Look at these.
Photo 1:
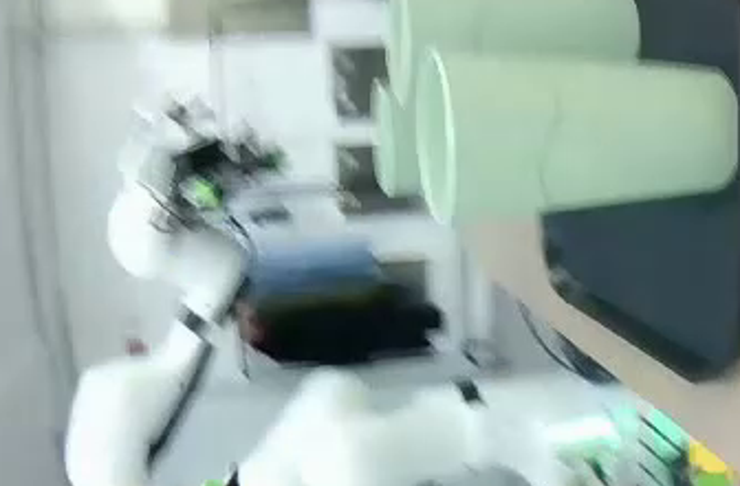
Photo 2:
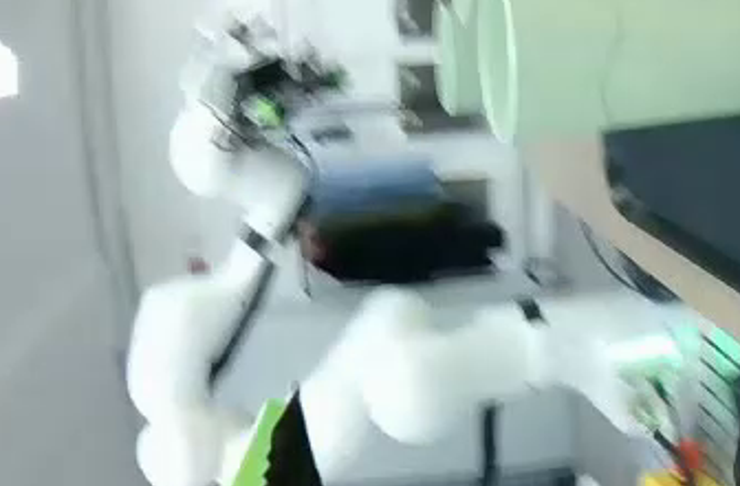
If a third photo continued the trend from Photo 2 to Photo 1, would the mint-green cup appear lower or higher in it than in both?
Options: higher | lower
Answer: lower
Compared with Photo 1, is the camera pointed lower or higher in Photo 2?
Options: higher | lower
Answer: lower
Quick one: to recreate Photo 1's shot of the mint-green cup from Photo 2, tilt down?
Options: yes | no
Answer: no
